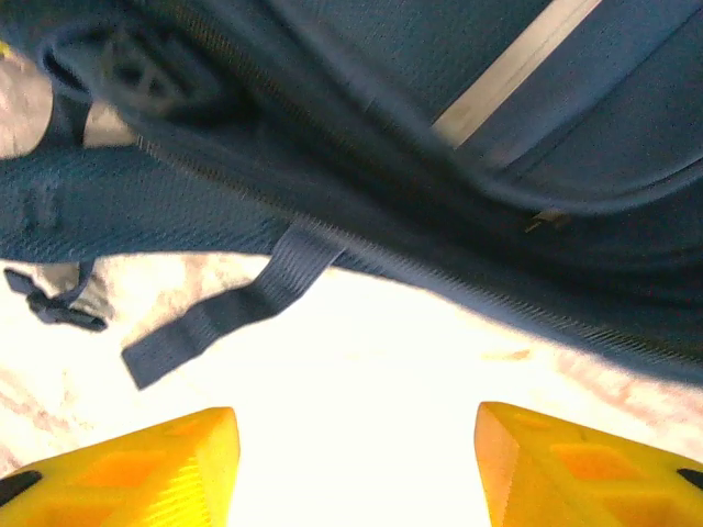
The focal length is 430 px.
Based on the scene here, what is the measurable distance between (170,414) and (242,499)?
2.42 inches

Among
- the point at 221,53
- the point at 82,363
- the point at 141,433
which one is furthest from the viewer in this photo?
the point at 82,363

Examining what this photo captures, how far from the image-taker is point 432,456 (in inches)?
8.33

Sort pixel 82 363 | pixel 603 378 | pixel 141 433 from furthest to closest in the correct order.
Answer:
pixel 82 363 → pixel 603 378 → pixel 141 433

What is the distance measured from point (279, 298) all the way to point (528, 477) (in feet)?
0.541

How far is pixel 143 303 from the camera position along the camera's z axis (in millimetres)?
238

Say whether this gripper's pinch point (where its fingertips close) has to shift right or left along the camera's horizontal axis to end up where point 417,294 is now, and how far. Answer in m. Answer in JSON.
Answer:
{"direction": "right", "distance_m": 0.030}

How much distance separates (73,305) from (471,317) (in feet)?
0.733

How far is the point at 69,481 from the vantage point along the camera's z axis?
0.063m

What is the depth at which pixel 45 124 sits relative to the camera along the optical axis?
241 millimetres

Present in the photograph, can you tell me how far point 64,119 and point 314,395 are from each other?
0.204m

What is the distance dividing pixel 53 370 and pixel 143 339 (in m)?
0.071

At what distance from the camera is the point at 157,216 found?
0.215 meters

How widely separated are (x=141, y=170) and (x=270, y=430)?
0.151 m

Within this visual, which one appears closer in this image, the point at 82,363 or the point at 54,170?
the point at 54,170

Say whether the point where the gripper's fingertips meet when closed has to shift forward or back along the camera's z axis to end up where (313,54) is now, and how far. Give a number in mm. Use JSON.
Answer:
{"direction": "forward", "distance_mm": 54}

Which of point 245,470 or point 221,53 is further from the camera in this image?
point 245,470

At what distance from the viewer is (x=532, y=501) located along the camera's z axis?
0.219ft

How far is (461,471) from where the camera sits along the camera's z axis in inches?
8.23

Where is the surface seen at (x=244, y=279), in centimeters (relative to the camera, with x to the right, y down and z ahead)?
(-5.7, 0.8, 22.4)

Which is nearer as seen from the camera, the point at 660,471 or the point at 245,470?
the point at 660,471

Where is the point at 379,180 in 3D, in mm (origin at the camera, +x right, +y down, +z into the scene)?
(9, -30, 153)

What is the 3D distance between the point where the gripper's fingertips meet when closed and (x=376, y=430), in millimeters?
133

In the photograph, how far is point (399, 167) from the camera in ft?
0.500

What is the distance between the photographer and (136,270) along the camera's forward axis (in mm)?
237

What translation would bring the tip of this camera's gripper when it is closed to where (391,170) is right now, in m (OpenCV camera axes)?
(0.013, -0.069, 0.059)

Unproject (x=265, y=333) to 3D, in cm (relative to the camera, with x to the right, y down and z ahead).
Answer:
(-4.6, 3.6, 22.4)
